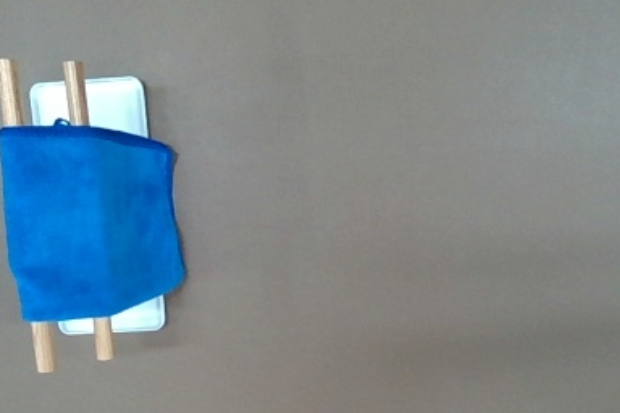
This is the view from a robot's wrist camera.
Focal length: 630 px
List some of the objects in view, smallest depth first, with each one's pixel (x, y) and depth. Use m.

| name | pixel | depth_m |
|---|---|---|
| wooden stick | [78, 107] | 0.484 |
| white rectangular tray | [118, 102] | 0.580 |

